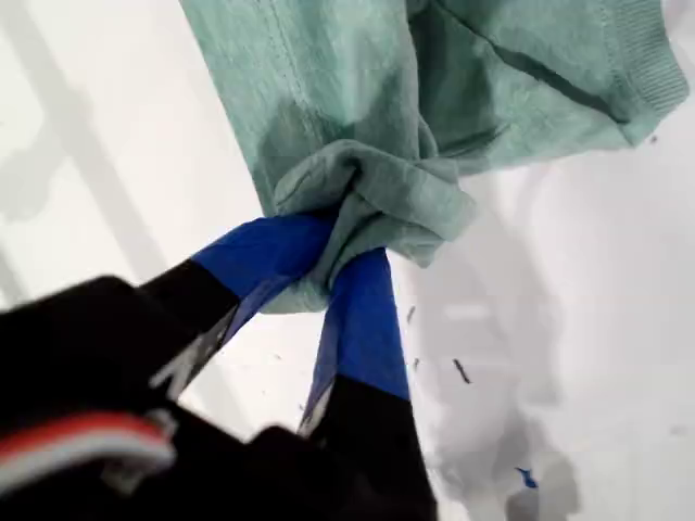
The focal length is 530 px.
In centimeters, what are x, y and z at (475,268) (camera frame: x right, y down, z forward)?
(6.8, 0.4, 27.5)

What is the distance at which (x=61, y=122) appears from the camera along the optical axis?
32.8 centimetres

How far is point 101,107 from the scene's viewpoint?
1.026 ft

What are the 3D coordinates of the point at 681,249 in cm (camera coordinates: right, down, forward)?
(14.5, -0.5, 23.1)

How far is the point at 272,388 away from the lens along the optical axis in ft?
1.25

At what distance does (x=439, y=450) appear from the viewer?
1.119 feet

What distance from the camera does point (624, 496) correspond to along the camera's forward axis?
31.0cm

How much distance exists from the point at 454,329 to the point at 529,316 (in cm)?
4.1

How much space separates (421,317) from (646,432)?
0.13m

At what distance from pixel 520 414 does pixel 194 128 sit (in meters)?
0.25

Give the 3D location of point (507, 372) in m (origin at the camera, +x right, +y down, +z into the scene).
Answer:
(0.093, 0.064, 0.303)

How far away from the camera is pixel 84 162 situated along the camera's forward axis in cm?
34.0

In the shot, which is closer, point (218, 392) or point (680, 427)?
point (680, 427)

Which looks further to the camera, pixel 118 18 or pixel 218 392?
pixel 218 392

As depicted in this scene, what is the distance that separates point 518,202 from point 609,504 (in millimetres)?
199

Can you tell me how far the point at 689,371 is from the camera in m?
0.26

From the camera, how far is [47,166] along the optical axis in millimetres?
353

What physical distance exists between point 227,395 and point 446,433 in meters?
0.16

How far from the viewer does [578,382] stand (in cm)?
28.7

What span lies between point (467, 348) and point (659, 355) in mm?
93
